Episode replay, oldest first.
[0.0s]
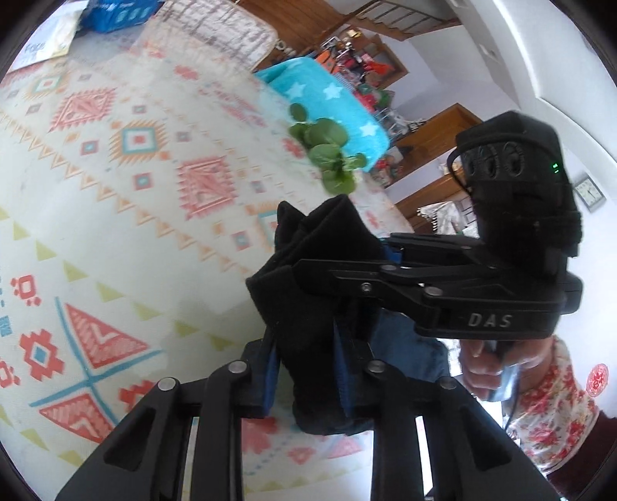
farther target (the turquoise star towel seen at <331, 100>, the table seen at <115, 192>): The turquoise star towel.
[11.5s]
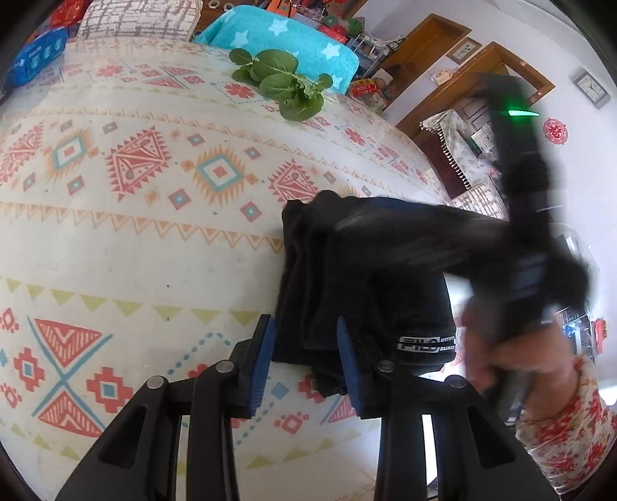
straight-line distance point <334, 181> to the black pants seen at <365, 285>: 19.5 cm.
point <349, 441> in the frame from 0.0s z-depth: 20.6 cm.
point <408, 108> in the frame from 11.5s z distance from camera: 235.8 cm.
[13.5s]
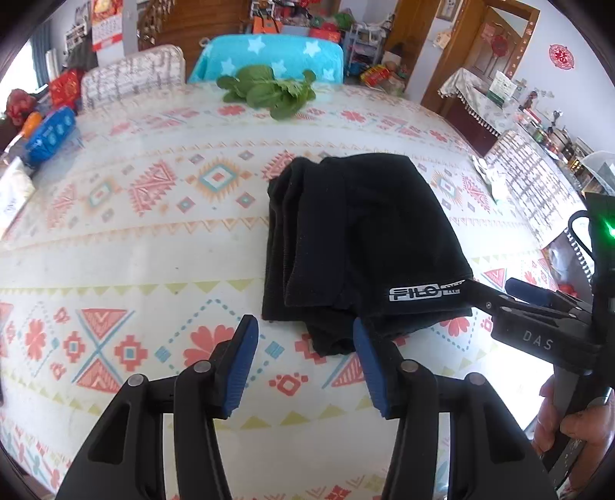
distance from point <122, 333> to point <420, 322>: 26.5 cm.
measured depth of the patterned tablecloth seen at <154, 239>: 21.2 cm.
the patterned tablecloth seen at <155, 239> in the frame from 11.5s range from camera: 16.2 cm.
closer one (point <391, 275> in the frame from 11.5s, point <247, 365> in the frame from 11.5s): Point <247, 365> in the frame from 11.5s.
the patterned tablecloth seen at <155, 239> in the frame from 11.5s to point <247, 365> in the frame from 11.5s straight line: 14.3 cm.
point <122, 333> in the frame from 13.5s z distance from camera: 15.8 cm.
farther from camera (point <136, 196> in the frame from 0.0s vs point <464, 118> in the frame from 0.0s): Point <464, 118> in the frame from 0.0s.
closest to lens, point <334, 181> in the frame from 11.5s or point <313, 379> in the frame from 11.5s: Point <313, 379> in the frame from 11.5s.
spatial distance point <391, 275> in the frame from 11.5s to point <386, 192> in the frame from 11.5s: 25.0 cm.
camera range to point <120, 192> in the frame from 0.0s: 14.5 cm.
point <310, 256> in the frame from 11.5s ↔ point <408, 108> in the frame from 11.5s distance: 315.6 cm.
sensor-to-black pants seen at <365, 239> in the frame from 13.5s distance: 17.8 cm.
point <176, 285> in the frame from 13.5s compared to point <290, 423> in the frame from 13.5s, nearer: Point <290, 423> in the frame from 13.5s.
